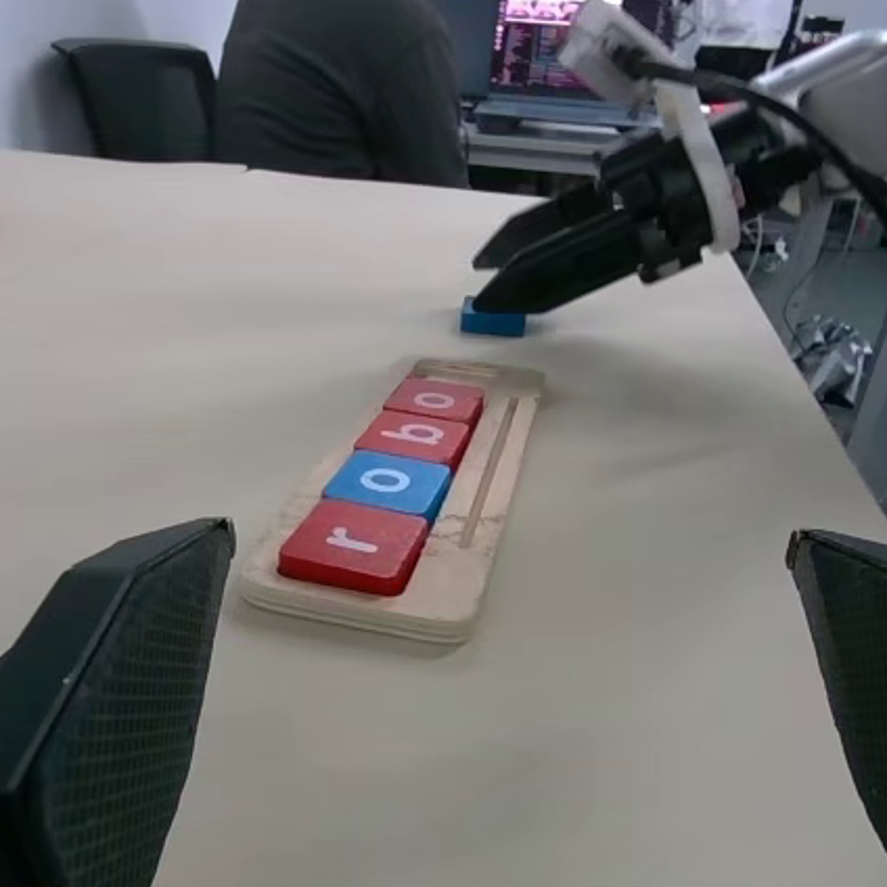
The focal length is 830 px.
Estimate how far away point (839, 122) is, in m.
0.33
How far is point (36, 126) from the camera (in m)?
1.11
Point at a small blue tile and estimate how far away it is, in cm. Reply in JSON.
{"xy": [375, 478], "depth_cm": 23.7}
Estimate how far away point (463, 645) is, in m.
0.20
